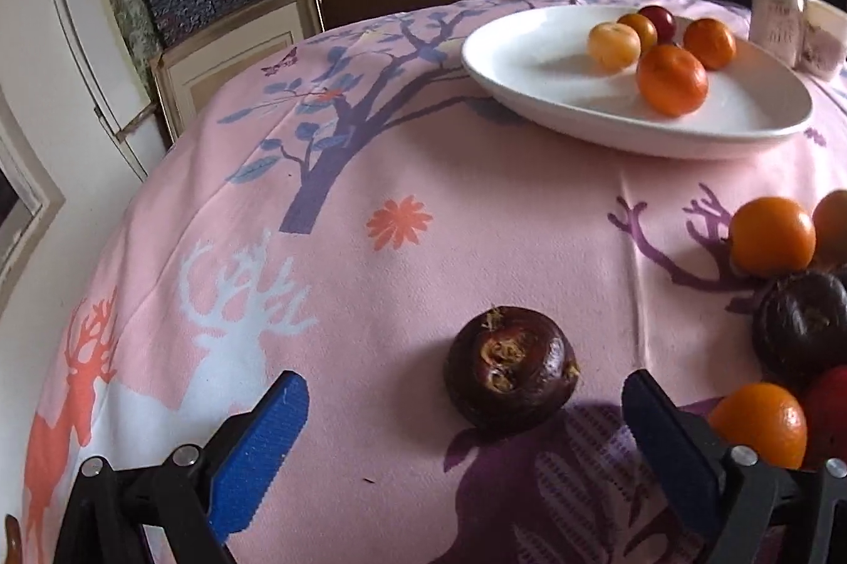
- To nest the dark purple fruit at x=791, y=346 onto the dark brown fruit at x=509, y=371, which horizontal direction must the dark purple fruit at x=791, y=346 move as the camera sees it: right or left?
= left
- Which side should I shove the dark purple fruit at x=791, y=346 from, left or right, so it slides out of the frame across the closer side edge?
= left
